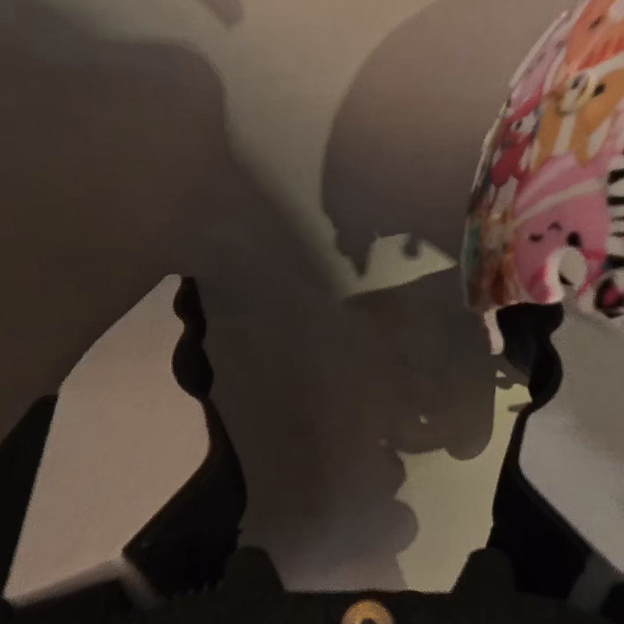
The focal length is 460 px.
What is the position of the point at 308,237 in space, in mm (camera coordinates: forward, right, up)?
(146, 1, 23)

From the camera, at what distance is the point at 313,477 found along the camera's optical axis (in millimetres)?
156

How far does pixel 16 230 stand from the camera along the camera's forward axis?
0.153 metres

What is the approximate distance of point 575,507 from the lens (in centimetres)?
6.1

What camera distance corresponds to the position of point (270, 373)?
0.152 metres

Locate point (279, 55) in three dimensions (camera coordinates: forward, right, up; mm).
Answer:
(140, -8, 77)

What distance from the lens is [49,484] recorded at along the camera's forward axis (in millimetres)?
74

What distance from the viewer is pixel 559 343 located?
9.0cm

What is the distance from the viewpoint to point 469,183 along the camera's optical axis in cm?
14.0

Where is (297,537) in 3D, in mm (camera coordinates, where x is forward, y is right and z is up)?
(159, -3, -76)

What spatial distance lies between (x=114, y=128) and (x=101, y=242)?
0.112 feet

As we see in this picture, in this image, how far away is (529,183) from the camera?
0.215 feet

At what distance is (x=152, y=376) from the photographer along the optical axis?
0.092m
